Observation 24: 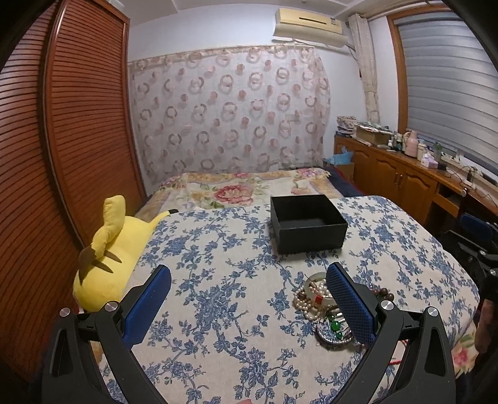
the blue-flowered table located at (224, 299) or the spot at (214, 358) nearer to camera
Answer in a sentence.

It looks like the spot at (214, 358) is nearer.

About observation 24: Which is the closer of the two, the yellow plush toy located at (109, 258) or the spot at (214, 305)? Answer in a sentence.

The closer one is the spot at (214, 305).

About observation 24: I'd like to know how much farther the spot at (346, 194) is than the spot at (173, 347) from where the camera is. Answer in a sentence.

It's 97.7 cm farther away.

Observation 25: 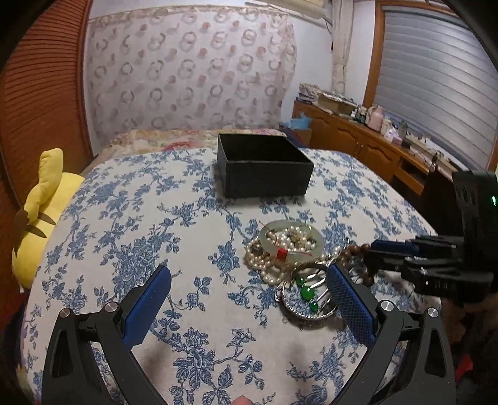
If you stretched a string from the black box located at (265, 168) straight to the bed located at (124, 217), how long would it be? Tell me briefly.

Best guess: 20.0 cm.

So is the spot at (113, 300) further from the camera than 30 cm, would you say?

No

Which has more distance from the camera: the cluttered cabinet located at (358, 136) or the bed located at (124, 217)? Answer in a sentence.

I think the cluttered cabinet.

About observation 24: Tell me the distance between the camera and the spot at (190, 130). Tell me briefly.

194.6 cm from the camera.

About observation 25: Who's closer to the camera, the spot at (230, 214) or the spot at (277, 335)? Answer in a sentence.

The spot at (277, 335) sits closer.

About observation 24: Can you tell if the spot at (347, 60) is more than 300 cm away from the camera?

No

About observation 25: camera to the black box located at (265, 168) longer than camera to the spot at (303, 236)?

Yes

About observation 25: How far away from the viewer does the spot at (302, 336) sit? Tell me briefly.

Around 13.3 cm.

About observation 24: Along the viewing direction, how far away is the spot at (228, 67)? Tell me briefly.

Around 165.2 cm.

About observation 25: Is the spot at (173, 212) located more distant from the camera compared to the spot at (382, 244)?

Yes

